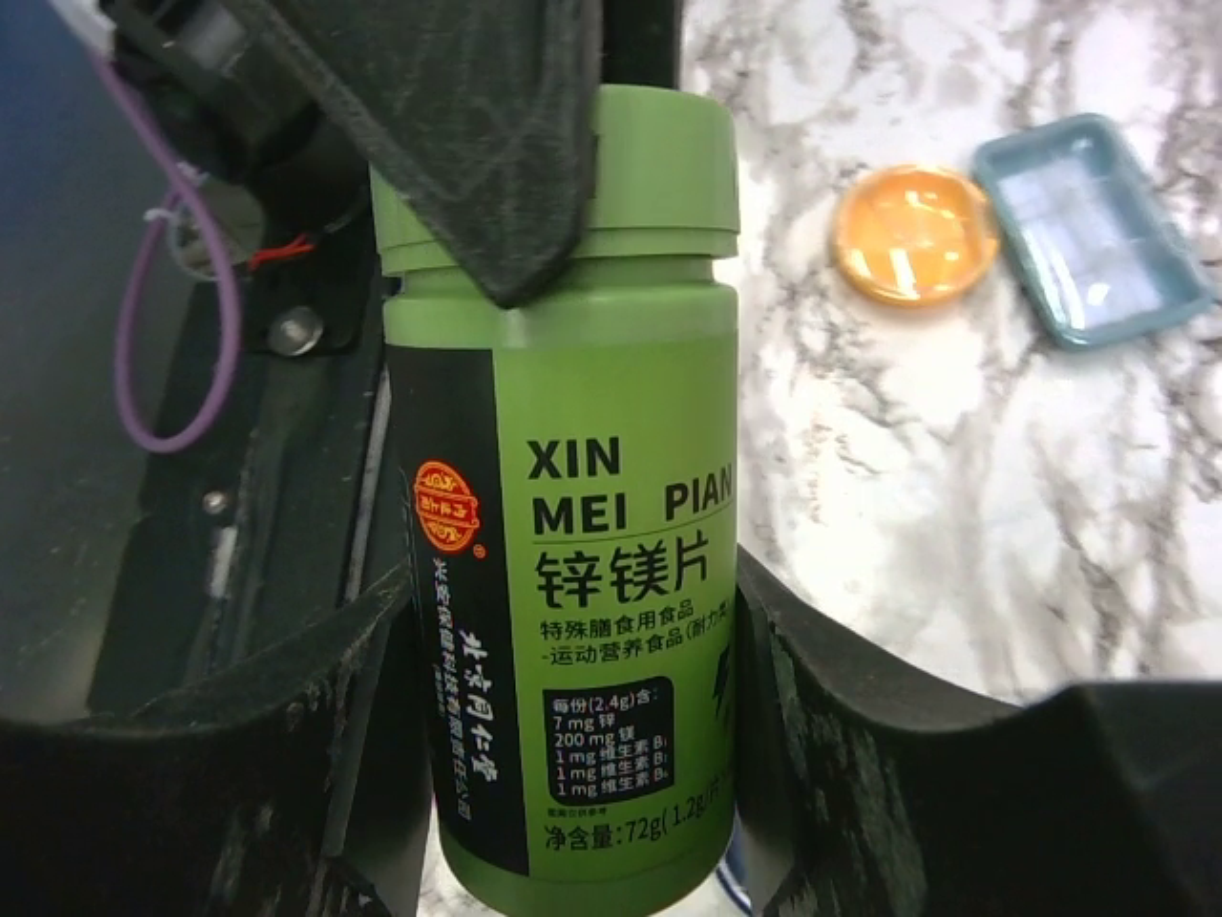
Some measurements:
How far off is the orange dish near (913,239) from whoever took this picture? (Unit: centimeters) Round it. 36cm
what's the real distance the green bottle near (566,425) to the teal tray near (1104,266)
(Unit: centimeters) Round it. 36cm
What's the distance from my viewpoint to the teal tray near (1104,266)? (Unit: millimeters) 343mm
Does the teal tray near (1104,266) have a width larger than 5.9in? No
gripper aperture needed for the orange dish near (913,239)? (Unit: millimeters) 74mm
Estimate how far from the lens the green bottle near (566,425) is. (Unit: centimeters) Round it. 9cm
